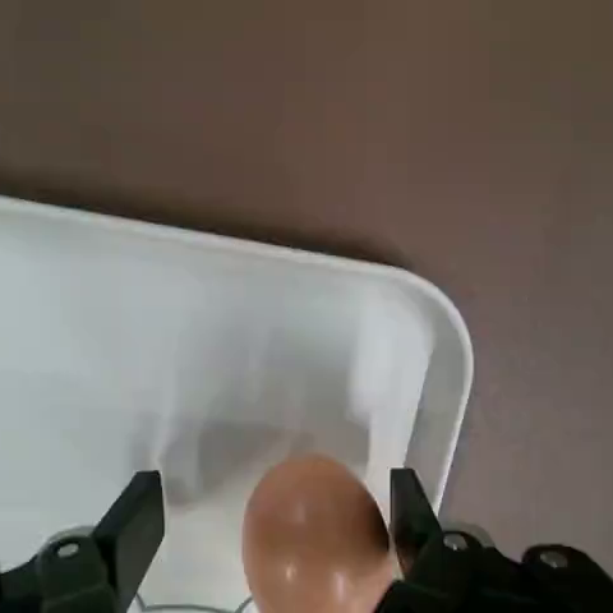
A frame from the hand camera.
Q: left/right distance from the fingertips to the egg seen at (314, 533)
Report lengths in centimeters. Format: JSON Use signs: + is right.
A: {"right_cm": 1.1}
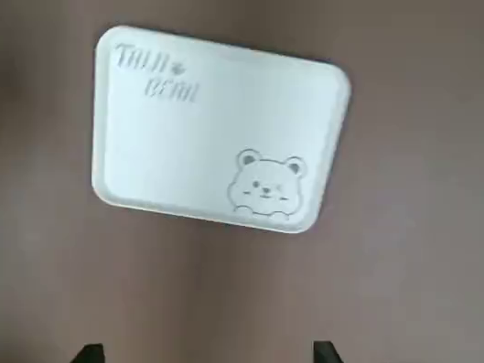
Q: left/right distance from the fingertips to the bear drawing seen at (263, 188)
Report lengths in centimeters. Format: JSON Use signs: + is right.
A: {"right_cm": 5.1}
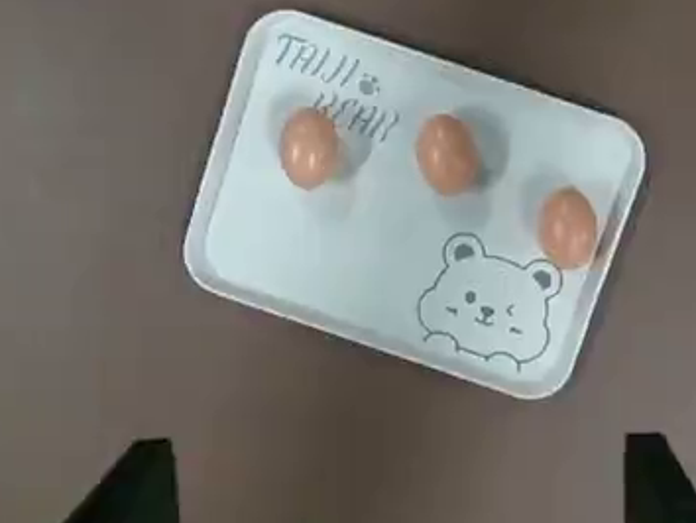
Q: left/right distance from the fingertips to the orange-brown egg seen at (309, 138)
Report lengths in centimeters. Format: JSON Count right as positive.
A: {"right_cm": -9.1}
